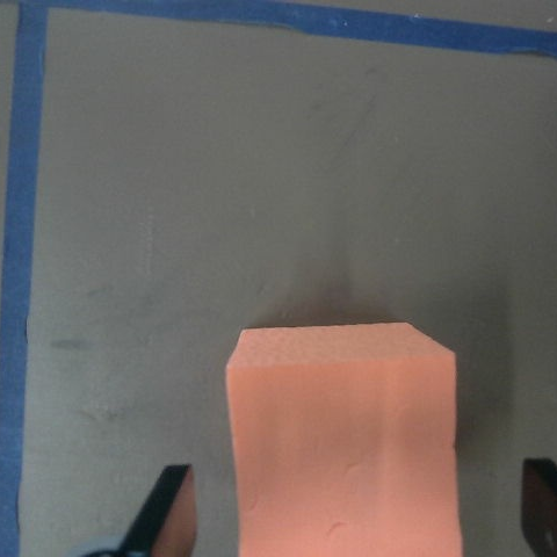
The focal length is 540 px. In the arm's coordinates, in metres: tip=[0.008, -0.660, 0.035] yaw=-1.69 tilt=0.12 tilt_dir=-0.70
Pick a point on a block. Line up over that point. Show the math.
Block: pixel (341, 428)
Spot straight below the gripper: (354, 474)
Gap right in the image ≈ -0.005 m
Gap up in the image ≈ 0.020 m
Image right, in the arm's axes = (cos(yaw), sin(yaw)) = (cos(-1.69), sin(-1.69)) = (-0.119, -0.993)
Image up, in the arm's axes = (-sin(yaw), cos(yaw)) = (0.993, -0.119)
Move = gap right · image right + gap up · image up = -0.005 · (-0.119, -0.993) + 0.020 · (0.993, -0.119) = (0.020, 0.003) m
Goal = tip + move = (0.008, -0.660) + (0.020, 0.003) = (0.028, -0.657) m
Length of the move = √(0.020² + 0.003²) = 0.02022 m
Lined up already (within 0.02 m)? 0.02022 ≥ 0.02, so no
